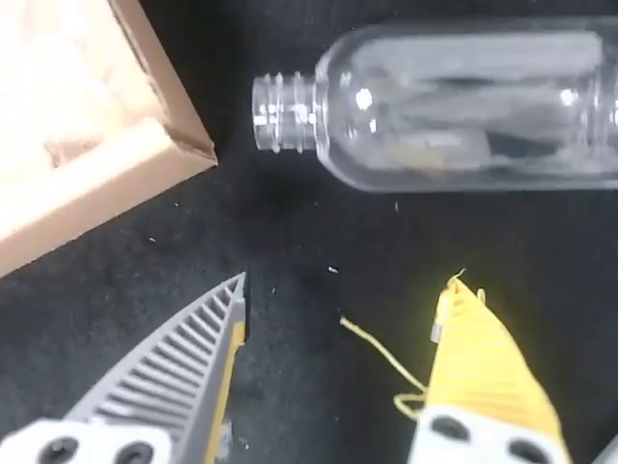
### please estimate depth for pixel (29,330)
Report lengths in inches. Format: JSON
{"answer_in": 6.1}

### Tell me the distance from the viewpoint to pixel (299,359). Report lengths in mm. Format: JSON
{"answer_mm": 150}

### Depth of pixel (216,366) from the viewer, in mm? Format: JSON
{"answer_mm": 97}

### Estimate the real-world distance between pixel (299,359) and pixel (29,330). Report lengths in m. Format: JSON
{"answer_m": 0.095}

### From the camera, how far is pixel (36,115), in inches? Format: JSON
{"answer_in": 6.0}

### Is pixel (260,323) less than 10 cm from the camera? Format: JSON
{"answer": false}

